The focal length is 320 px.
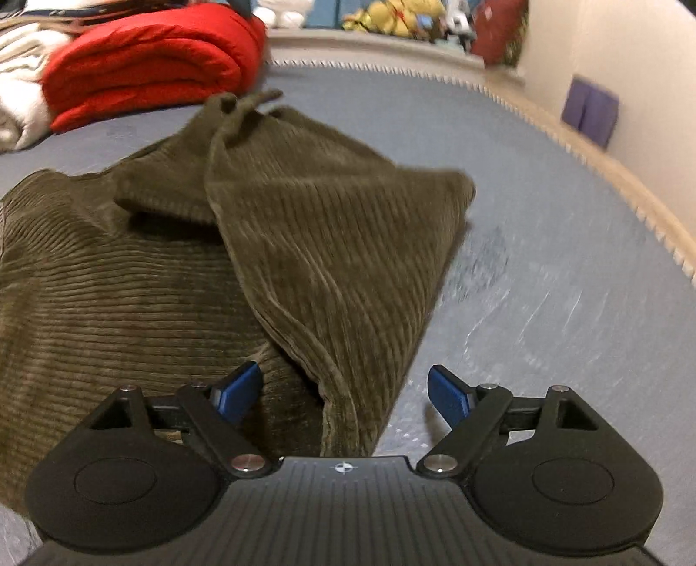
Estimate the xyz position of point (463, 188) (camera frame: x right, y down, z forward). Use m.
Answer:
(0.102, -0.089, 0.257)

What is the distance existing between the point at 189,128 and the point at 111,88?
20.84 inches

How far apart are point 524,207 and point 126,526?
0.47 m

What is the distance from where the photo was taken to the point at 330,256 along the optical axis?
0.586ft

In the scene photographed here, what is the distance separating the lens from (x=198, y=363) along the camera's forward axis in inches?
6.89

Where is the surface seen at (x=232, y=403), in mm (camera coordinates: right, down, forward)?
(-37, 36, 97)

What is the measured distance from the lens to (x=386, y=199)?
209 mm

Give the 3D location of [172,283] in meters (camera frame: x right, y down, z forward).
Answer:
(-0.121, -0.007, 0.206)

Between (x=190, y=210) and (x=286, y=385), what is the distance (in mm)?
149

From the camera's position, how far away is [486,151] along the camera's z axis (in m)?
0.51

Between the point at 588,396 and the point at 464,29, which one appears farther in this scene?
the point at 464,29

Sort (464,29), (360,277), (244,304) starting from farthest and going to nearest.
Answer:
(464,29) > (244,304) > (360,277)

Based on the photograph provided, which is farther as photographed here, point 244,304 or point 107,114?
point 107,114

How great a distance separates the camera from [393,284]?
18.1cm

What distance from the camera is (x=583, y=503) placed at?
0.120ft

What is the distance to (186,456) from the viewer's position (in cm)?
5.5

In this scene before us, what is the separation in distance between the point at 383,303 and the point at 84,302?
0.21 m

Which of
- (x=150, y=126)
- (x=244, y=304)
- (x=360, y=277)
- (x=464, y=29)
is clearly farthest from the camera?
(x=464, y=29)

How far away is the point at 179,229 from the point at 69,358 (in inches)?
5.14

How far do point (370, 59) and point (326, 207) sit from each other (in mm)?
1133

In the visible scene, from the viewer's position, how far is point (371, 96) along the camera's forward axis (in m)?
0.68

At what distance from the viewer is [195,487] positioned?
0.05m

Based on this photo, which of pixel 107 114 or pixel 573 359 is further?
pixel 107 114
